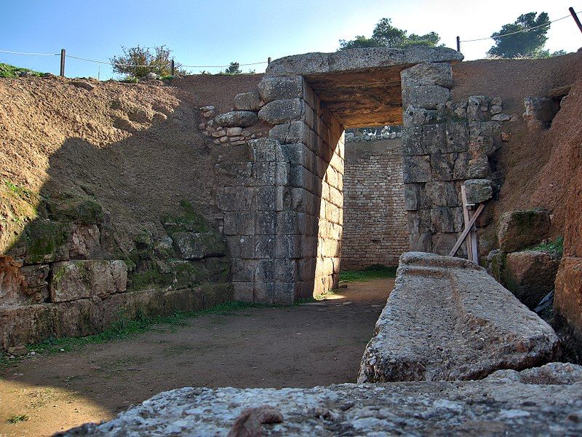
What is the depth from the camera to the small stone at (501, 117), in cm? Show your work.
Edge pixels: (491, 117), (511, 117)
Actual span across the view ≈ 33.7 cm
Apparent span = 511 - 491 = 20 px
Focal length ≈ 500 px
Distance = focal length · actual span / apparent span = 500 · 33.7 / 20 = 842.5 cm
